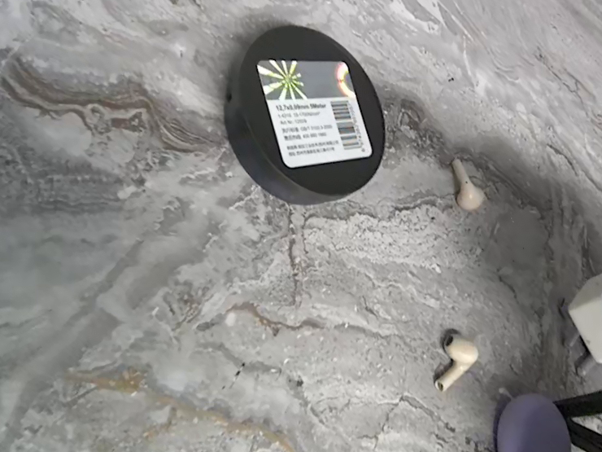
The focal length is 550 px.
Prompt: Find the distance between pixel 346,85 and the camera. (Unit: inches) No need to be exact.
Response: Roughly 11 in from the viewpoint.

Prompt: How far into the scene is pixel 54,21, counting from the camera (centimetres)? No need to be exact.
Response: Approximately 23 cm.

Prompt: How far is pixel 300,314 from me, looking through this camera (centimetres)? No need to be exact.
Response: It's 25 cm away.

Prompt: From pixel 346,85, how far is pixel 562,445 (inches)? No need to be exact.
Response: About 9 in.

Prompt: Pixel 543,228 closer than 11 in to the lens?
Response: No.

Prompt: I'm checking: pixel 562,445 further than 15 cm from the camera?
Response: Yes.

